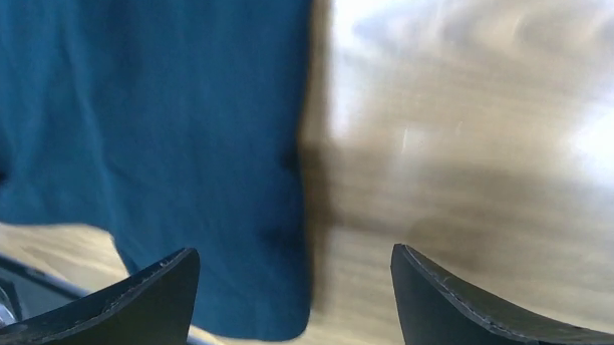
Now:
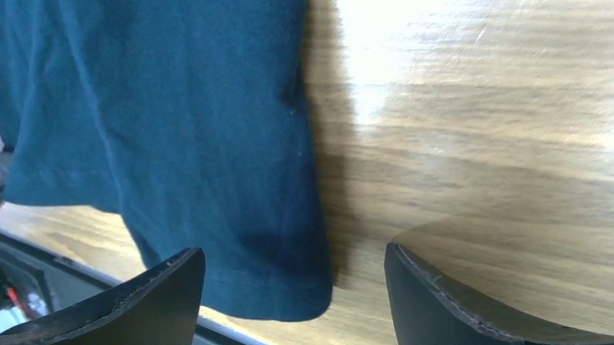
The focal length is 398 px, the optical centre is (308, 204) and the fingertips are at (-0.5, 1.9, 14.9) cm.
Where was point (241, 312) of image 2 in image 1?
[227, 332]
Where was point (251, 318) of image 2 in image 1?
[236, 337]
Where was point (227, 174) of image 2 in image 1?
[221, 211]
